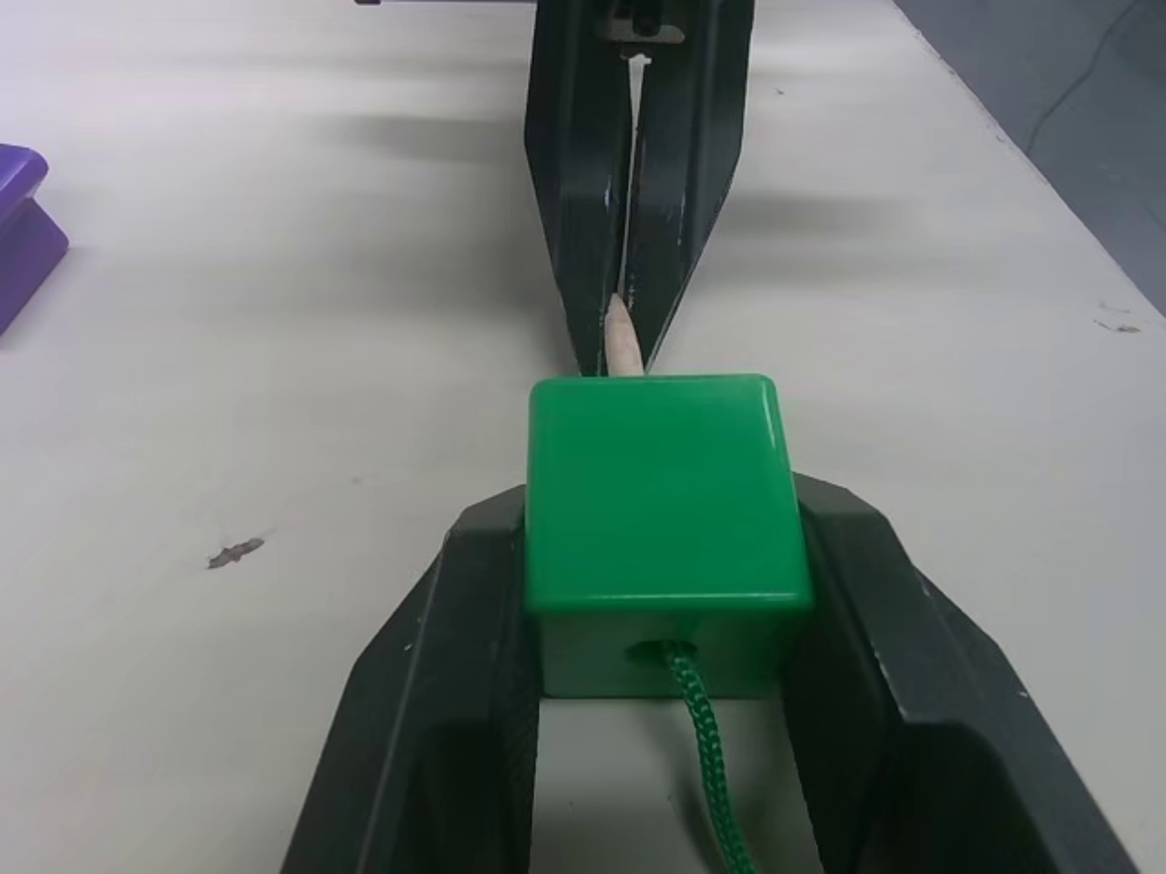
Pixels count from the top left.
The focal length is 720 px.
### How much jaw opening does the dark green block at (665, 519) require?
2.8 cm

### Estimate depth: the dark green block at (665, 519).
7.3 cm

